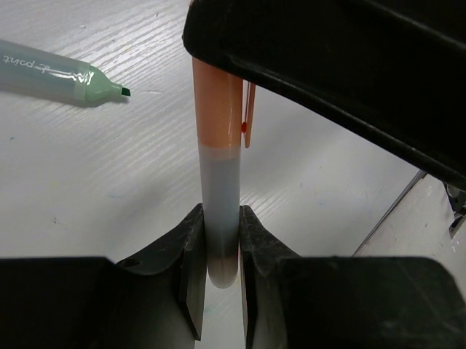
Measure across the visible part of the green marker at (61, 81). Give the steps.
Physical span ≈ 2.3 cm
Edges: (58, 95), (67, 58)
Span in the image = √((67 - 58)² + (95 - 58)²) = 38 px
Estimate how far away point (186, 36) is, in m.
0.069
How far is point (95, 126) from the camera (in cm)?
17.8
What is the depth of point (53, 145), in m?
0.167
